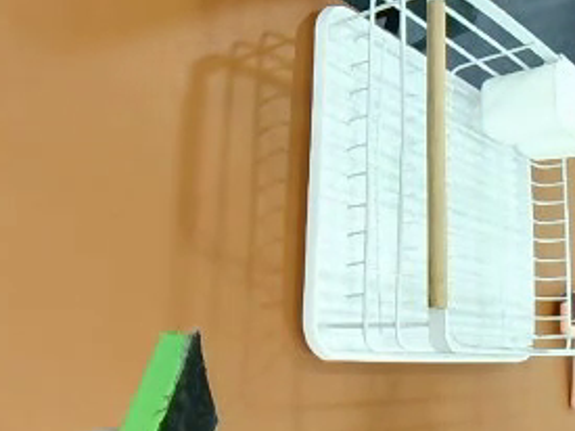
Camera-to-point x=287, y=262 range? 59.3 cm
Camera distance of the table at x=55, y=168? 44.6 cm
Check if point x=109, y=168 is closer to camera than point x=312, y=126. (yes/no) yes
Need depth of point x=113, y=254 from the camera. 47.3 cm
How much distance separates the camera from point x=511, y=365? 85.5 cm
